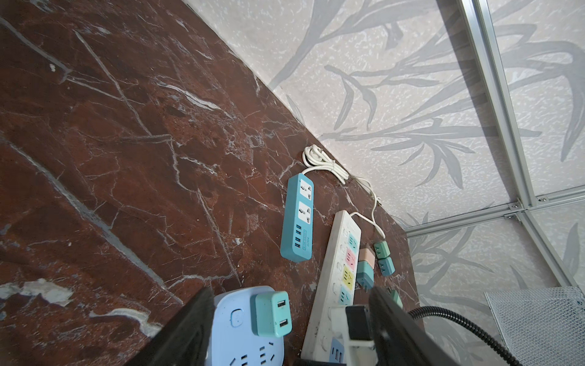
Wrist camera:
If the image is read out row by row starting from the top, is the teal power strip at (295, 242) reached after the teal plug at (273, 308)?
no
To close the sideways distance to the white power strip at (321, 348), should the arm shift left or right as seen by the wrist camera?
right
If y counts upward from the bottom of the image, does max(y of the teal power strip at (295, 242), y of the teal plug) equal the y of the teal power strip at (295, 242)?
yes
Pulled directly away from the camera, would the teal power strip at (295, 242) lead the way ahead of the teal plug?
yes
